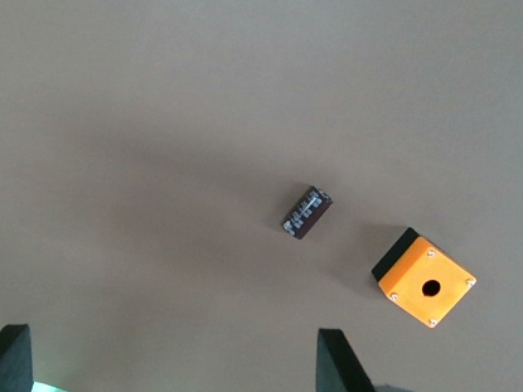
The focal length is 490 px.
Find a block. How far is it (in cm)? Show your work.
Pixel: (419, 277)
Endpoints: (399, 307), (443, 252)
Apparent size = √((443 − 399)² + (307 − 252)²) = 70 px
Real size ≈ 8.0 cm
Depth = focal length × real size ÷ apparent size = 490 × 8.0 ÷ 70 = 56.0 cm
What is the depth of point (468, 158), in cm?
57.7
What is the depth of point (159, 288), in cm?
62.9
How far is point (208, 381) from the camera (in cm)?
65.9
